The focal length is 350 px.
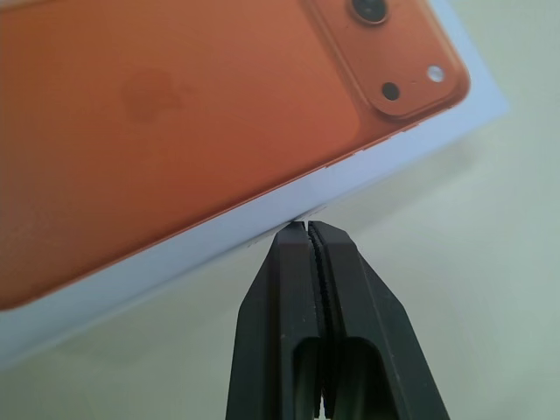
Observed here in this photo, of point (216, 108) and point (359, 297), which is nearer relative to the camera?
point (359, 297)

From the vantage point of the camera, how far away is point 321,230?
0.275ft

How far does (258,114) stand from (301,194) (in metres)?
0.03

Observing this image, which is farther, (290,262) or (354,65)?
(354,65)

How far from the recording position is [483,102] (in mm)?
115

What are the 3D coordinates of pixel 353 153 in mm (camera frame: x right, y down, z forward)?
(23, -16, 101)

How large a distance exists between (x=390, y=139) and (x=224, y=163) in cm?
5.0

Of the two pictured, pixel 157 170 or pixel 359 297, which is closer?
pixel 359 297

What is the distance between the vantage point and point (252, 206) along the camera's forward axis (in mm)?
92

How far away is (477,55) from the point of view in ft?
0.39

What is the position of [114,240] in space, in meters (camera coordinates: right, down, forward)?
(-0.041, 0.008, 0.089)

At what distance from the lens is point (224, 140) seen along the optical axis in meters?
0.10

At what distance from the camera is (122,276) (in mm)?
84

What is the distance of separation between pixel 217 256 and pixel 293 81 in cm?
5.7

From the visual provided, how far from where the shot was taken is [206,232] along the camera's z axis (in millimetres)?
88

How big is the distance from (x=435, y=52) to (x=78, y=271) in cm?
12.8

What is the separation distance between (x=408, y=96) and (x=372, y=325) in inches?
3.19

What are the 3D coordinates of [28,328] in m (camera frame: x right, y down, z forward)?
(-0.059, 0.028, 0.081)

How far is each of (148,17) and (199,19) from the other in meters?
0.01

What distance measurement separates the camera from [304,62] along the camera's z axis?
0.350 ft

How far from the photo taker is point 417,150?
105 mm
